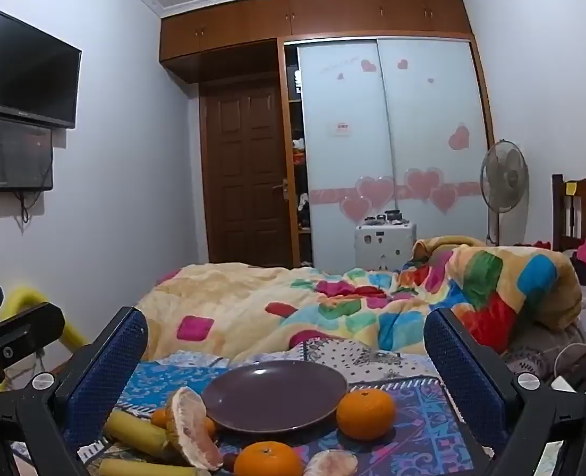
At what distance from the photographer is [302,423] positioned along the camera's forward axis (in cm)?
33.9

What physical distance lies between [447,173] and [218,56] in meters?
1.97

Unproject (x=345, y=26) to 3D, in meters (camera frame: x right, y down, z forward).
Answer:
(0.399, -1.549, 2.039)

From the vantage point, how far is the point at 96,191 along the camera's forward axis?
159.8 cm

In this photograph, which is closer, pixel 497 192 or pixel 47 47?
pixel 47 47

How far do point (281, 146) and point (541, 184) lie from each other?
6.869ft

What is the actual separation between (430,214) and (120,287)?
2.07m

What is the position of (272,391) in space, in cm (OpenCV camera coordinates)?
(-2.7, 21.5, 42.5)

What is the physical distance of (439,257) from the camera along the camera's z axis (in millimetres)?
1021

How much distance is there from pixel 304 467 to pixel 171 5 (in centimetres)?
302.2

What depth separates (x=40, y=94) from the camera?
1.02m

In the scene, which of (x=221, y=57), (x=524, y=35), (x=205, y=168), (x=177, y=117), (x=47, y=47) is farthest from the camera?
(x=205, y=168)

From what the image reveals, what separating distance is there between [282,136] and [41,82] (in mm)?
2066

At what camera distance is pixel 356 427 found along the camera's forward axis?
0.30m

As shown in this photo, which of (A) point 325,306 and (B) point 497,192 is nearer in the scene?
(A) point 325,306

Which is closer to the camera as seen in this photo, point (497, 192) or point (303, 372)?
point (303, 372)

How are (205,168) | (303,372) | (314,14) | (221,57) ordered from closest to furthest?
(303,372) < (314,14) < (221,57) < (205,168)

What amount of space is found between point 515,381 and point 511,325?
674 mm

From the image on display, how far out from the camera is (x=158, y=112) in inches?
89.93

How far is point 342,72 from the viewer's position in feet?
7.03

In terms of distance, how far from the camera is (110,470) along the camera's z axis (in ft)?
0.71

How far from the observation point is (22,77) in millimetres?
891

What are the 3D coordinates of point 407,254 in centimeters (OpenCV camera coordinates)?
(66.3, 10.2, 183.5)
